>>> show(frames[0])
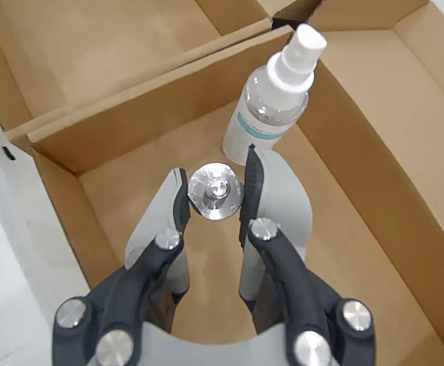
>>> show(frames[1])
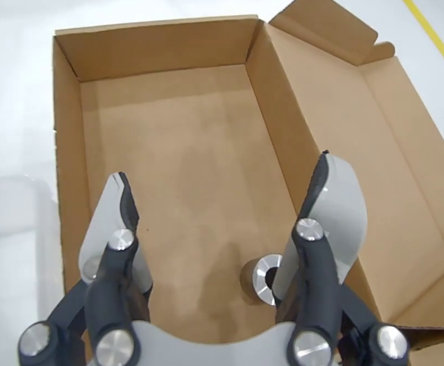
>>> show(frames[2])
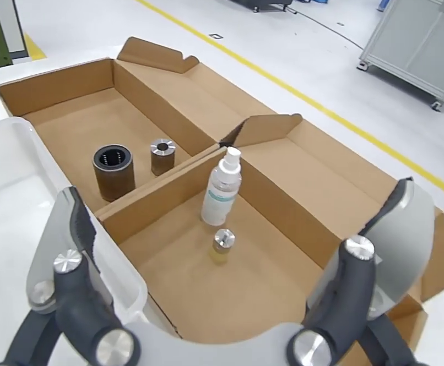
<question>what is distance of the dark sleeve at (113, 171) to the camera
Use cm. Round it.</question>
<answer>In camera coordinates, the dark sleeve at (113, 171) has a depth of 34 cm.</answer>
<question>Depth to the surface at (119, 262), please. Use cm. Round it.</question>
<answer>The distance from the camera to the surface at (119, 262) comes out to 24 cm.</answer>
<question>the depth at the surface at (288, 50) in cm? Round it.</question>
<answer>Looking through the camera, the surface at (288, 50) is about 268 cm away.</answer>
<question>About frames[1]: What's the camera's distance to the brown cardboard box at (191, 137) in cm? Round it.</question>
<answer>The range from the camera to the brown cardboard box at (191, 137) is 29 cm.</answer>
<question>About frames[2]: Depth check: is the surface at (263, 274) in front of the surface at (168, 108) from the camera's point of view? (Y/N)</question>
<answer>Y</answer>
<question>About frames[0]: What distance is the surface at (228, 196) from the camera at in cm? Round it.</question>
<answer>The z-distance from the camera to the surface at (228, 196) is 12 cm.</answer>
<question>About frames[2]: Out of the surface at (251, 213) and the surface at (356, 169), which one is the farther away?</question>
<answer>Comparing how far the surface at (251, 213) and the surface at (356, 169) are from the camera, the farther is the surface at (356, 169).</answer>
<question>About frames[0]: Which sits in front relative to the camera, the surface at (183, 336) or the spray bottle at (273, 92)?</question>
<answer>The surface at (183, 336) and the spray bottle at (273, 92) differ in depth, and the closer of them is the spray bottle at (273, 92).</answer>
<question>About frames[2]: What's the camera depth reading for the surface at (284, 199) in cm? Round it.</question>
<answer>Measured from the camera, the surface at (284, 199) is 37 cm away.</answer>
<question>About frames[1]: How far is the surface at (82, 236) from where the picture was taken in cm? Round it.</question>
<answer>The camera depth at the surface at (82, 236) is 22 cm.</answer>
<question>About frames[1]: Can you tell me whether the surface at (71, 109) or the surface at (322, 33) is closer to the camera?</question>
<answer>Of the surface at (71, 109) and the surface at (322, 33), the camera is closer to the surface at (71, 109).</answer>
